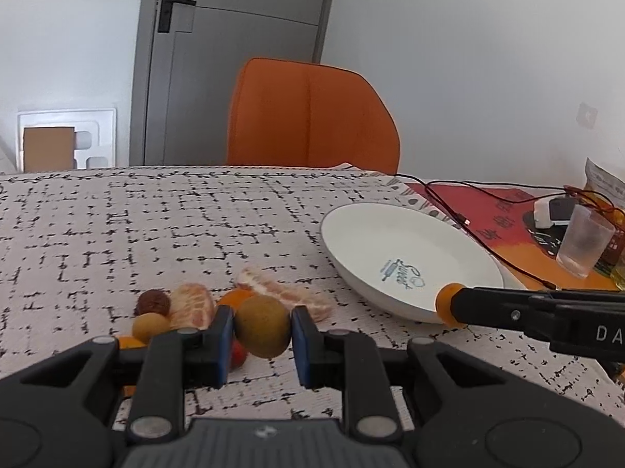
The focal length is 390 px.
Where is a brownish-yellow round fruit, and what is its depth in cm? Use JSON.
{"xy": [261, 320], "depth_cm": 13.2}
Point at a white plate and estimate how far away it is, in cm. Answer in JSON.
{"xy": [396, 254], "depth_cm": 42.5}
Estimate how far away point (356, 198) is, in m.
0.555
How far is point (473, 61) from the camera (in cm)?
98.7
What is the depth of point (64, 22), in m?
1.313
